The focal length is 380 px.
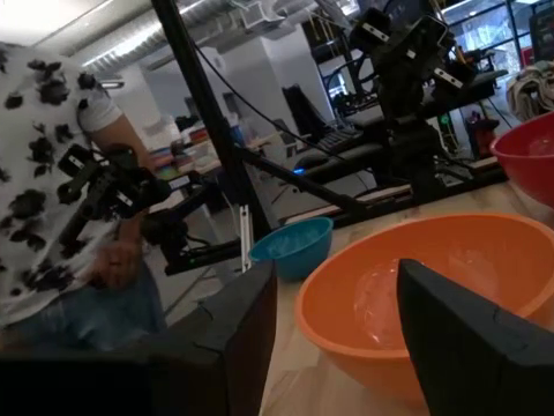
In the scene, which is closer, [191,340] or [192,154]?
[191,340]

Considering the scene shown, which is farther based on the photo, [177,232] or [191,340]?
[177,232]

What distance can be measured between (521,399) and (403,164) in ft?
2.242

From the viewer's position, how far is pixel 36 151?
0.735m

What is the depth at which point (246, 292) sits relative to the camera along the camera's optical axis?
0.269 feet

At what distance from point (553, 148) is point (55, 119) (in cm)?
86.9

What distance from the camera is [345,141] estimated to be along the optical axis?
1.066 meters

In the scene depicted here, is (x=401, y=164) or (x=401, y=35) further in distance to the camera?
(x=401, y=164)

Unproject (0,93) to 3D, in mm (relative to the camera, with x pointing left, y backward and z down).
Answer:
(505, -715, -211)

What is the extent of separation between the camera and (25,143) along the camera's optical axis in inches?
28.54

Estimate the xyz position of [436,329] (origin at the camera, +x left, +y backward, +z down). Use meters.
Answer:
(-0.035, -0.079, 0.026)

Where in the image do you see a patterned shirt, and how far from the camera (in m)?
(10,173), 0.715 m

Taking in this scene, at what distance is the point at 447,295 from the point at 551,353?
0.081ft

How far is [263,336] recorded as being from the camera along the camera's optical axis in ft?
0.293

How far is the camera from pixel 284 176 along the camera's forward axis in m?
0.756

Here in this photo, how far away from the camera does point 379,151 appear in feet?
3.230

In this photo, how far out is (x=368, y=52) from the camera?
0.561 m

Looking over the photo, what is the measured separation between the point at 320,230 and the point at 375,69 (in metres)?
0.269

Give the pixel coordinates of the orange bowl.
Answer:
[461,257]
